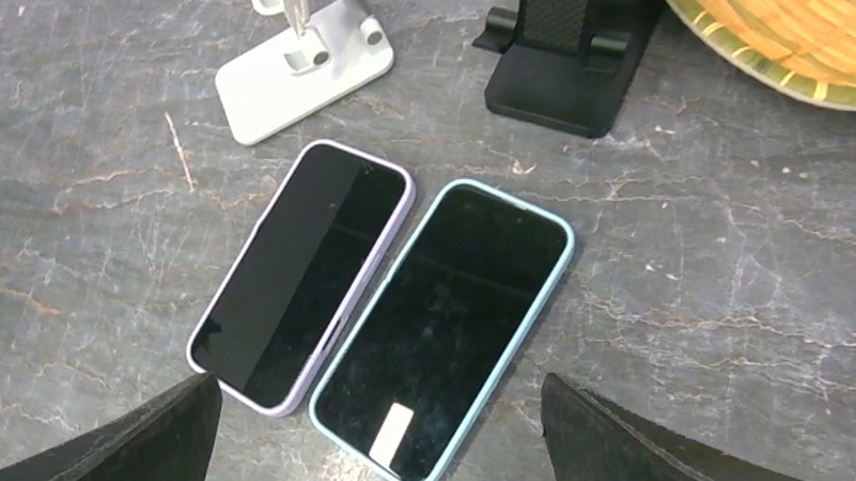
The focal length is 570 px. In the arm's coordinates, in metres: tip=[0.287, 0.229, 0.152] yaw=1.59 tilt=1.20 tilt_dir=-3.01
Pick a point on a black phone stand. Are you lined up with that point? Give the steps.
Black phone stand: at (572, 45)
Going straight down, the gripper lands at: (458, 435)
Offset right in the picture ≈ 0.067 m
Offset up in the picture ≈ 0.172 m
Picture right, in the arm's axes = (cos(yaw), sin(yaw)) = (cos(1.59), sin(1.59)) = (-0.019, 1.000)
Picture up, in the arm's axes = (-sin(yaw), cos(yaw)) = (-1.000, -0.019)
Move = offset right * picture right + offset up * picture up = 0.067 * (-0.019, 1.000) + 0.172 * (-1.000, -0.019) = (-0.173, 0.064) m
New position = tip + move = (0.287, 0.229) + (-0.173, 0.064) = (0.114, 0.293) m
Length of the move = sqrt((-0.173)^2 + 0.064^2) = 0.184 m
Lined up (within 0.02 m)? 0.184 >= 0.02, so no
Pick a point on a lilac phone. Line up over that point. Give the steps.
Lilac phone: at (267, 330)
Going straight down, the gripper lands at: (458, 435)
Offset right in the picture ≈ -0.100 m
Offset up in the picture ≈ 0.059 m
Picture right, in the arm's axes = (cos(yaw), sin(yaw)) = (cos(1.59), sin(1.59)) = (-0.019, 1.000)
Picture up, in the arm's axes = (-sin(yaw), cos(yaw)) = (-1.000, -0.019)
Move = offset right * picture right + offset up * picture up = -0.100 * (-0.019, 1.000) + 0.059 * (-1.000, -0.019) = (-0.057, -0.101) m
New position = tip + move = (0.287, 0.229) + (-0.057, -0.101) = (0.230, 0.128) m
Length of the move = sqrt((-0.057)^2 + (-0.101)^2) = 0.116 m
Lined up before moving (within 0.02 m)? 0.116 >= 0.02, so no
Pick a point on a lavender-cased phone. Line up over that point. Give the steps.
Lavender-cased phone: at (328, 335)
Going straight down, the gripper lands at: (458, 435)
Offset right in the picture ≈ -0.064 m
Offset up in the picture ≈ 0.052 m
Picture right, in the arm's axes = (cos(yaw), sin(yaw)) = (cos(1.59), sin(1.59)) = (-0.019, 1.000)
Picture up, in the arm's axes = (-sin(yaw), cos(yaw)) = (-1.000, -0.019)
Move = offset right * picture right + offset up * picture up = -0.064 * (-0.019, 1.000) + 0.052 * (-1.000, -0.019) = (-0.051, -0.065) m
New position = tip + move = (0.287, 0.229) + (-0.051, -0.065) = (0.236, 0.164) m
Length of the move = sqrt((-0.051)^2 + (-0.065)^2) = 0.083 m
Lined up before moving (within 0.02 m)? 0.083 >= 0.02, so no
